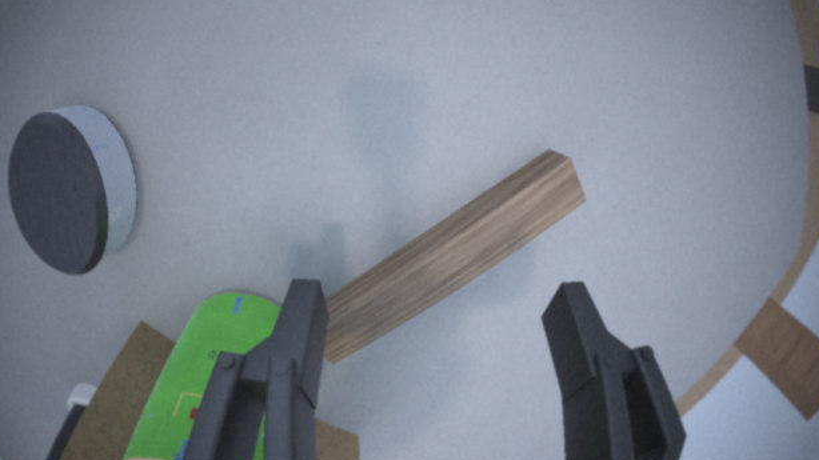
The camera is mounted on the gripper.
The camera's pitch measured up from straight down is 25 degrees.
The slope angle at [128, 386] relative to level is 90 degrees.
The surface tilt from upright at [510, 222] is 90 degrees.
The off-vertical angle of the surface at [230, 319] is 0 degrees.
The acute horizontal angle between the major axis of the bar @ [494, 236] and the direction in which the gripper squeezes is 36 degrees.
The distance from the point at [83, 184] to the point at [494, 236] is 188mm.
